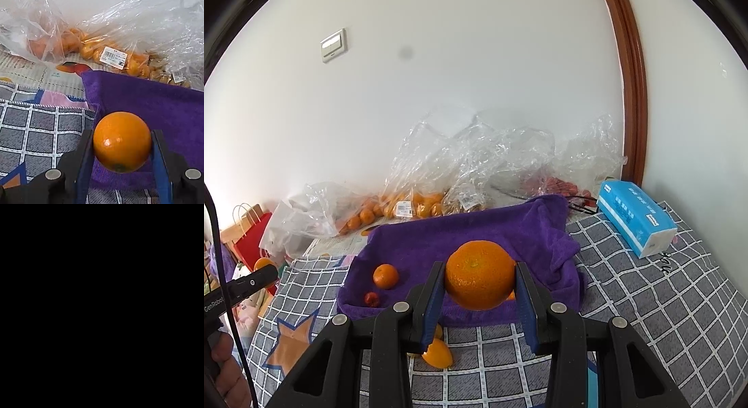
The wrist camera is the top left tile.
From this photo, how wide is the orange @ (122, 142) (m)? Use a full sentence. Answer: The span of the orange @ (122, 142) from edge to edge is 0.031 m.
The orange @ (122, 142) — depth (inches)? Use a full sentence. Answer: The estimated depth of the orange @ (122, 142) from the camera is 3.9 in.
